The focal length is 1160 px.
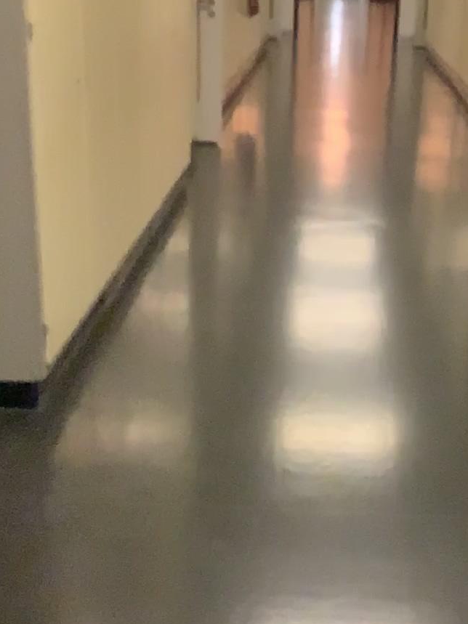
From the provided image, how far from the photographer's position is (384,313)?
15.3 feet

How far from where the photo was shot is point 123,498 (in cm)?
311

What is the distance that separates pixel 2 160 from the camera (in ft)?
11.4

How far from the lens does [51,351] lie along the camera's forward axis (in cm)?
389

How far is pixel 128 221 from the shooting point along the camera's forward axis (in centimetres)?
498

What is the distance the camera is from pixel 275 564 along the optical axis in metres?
2.79

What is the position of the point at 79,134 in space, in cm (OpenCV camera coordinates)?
(-53, -62, 413)

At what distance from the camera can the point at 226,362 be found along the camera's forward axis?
4.09 m

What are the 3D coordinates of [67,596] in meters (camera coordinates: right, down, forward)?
(-0.37, 0.64, 2.63)

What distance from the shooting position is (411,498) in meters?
3.12

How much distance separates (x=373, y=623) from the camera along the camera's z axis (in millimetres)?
2533
